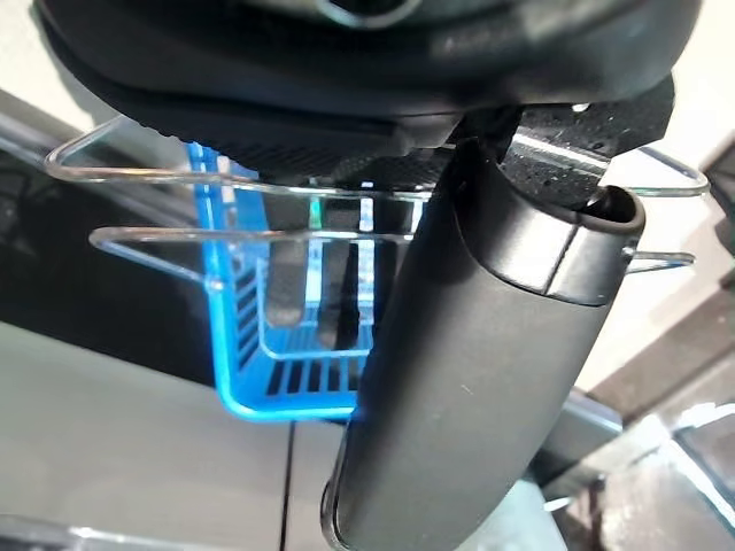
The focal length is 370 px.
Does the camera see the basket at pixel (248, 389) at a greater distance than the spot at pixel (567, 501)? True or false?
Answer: False
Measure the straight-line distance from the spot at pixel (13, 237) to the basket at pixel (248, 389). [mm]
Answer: 451 millimeters
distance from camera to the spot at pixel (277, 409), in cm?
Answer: 29.2 centimeters
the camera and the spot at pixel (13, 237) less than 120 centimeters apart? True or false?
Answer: True
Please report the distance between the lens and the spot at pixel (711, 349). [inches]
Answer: 32.3 inches
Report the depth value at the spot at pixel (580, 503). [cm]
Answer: 103.3 centimeters
